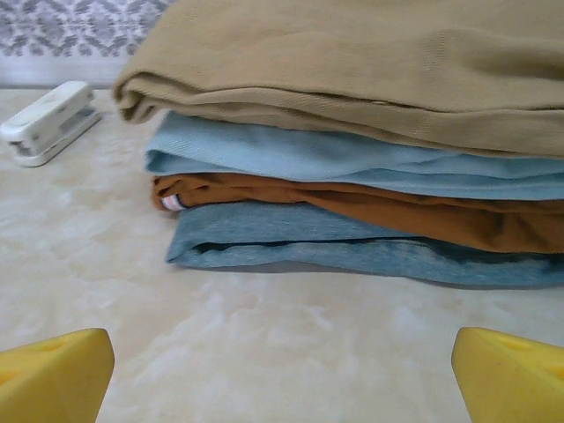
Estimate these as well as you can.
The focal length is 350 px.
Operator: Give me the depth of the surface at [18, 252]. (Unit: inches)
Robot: ~9.4 in.
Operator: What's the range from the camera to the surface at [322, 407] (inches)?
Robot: ~6.6 in.
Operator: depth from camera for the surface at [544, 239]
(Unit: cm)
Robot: ~20.5 cm.
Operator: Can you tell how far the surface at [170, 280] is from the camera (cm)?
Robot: ~22.2 cm.
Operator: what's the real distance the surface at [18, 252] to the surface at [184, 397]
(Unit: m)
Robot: ~0.164 m.
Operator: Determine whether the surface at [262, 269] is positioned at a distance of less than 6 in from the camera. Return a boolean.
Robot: False
